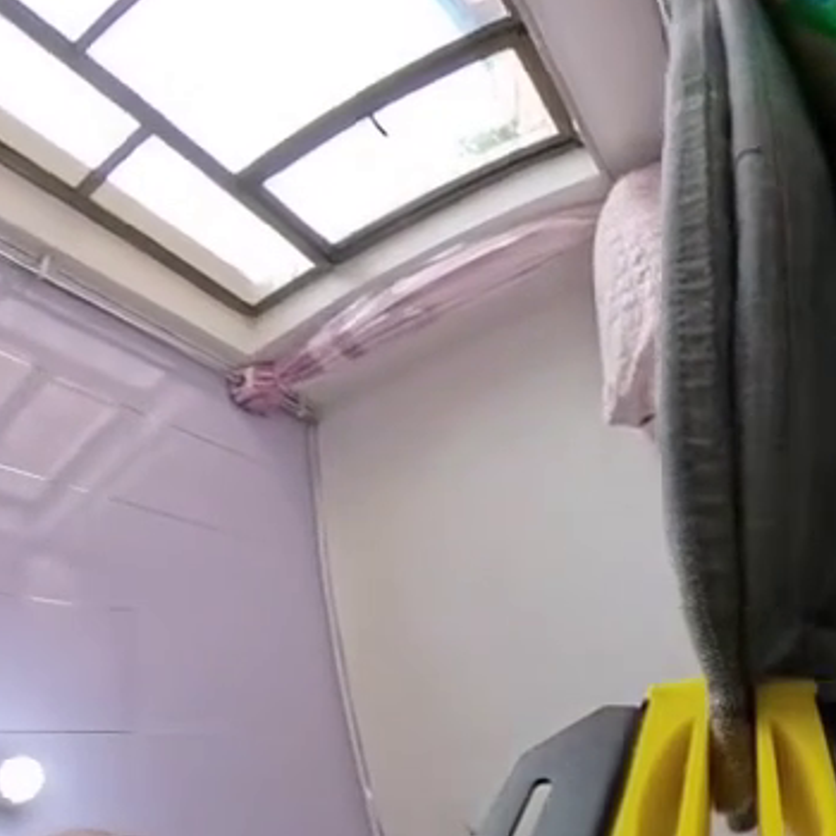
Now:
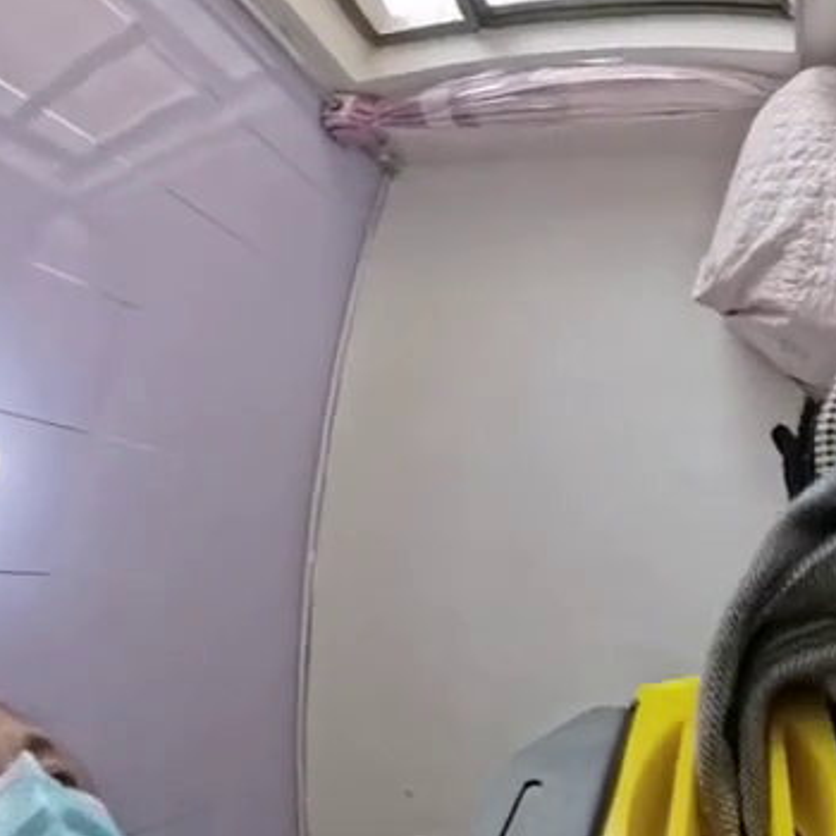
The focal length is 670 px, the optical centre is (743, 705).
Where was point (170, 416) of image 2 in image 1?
[194, 700]
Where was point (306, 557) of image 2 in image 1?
[365, 787]
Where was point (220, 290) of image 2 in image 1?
[200, 577]
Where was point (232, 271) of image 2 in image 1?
[205, 557]
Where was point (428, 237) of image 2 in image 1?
[367, 468]
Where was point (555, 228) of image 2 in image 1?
[469, 416]
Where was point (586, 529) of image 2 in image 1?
[600, 669]
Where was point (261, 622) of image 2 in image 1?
out of view
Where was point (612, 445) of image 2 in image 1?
[593, 585]
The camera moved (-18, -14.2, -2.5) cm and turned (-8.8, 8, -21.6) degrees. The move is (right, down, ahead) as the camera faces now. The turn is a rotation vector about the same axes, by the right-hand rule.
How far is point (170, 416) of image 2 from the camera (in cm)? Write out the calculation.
In image 1: (194, 700)
Lens distortion: too large to triangulate
Depth by eye: about 191.1 cm
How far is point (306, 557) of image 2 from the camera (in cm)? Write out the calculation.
In image 1: (365, 787)
Lens distortion: too large to triangulate
Depth by eye: about 296.8 cm
